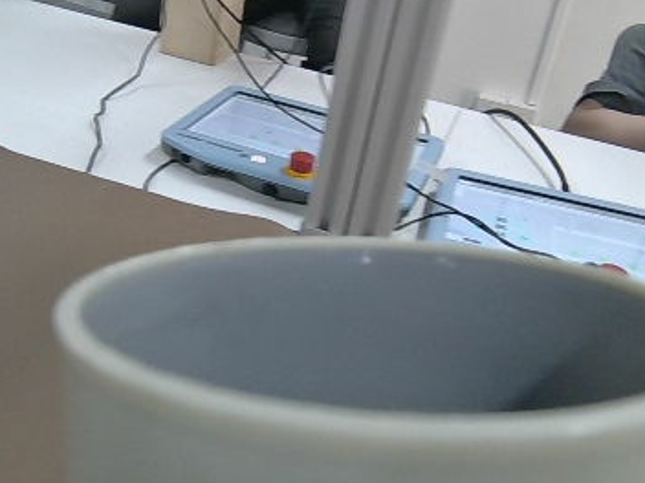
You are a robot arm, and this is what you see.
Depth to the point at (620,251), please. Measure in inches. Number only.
35.3

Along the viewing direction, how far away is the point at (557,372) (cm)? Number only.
15.1

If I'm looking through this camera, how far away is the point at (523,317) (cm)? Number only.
15.1

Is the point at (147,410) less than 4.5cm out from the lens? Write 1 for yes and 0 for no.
0

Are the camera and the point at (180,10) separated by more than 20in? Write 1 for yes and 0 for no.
1

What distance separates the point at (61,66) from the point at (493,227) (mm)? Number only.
661

